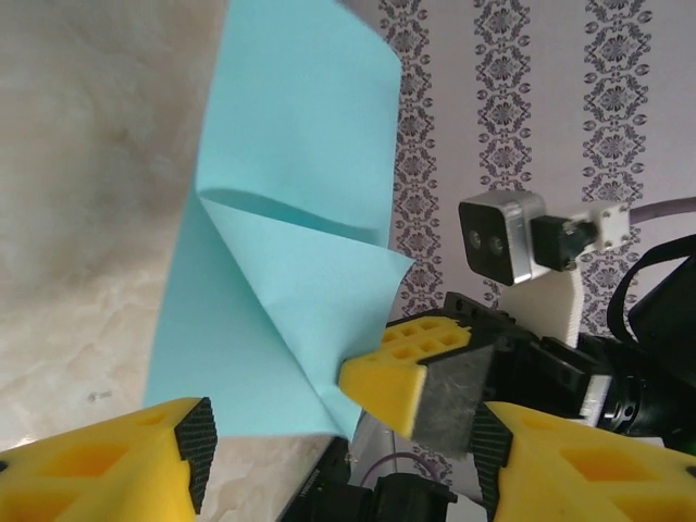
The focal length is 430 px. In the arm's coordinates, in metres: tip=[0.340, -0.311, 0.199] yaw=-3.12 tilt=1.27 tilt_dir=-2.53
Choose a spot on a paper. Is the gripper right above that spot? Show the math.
Paper: at (286, 276)
Where the gripper would land: left of the image
Error right in the image ~ 0.068 m
Error up in the image ~ 0.038 m
Image right, in the arm's axes = (cos(yaw), sin(yaw)) = (cos(-3.12), sin(-3.12)) = (-1.000, -0.022)
Image up, in the arm's axes = (-sin(yaw), cos(yaw)) = (0.022, -1.000)
Move = error right * image right + error up * image up = 0.068 * (-1.000, -0.022) + 0.038 * (0.022, -1.000) = (-0.067, -0.039) m
New position = tip + move = (0.340, -0.311) + (-0.067, -0.039) = (0.273, -0.350) m
Distance to move = sqrt((-0.067)**2 + (-0.039)**2) = 0.078 m
Lined up (within 0.02 m)? 0.078 >= 0.02, so no
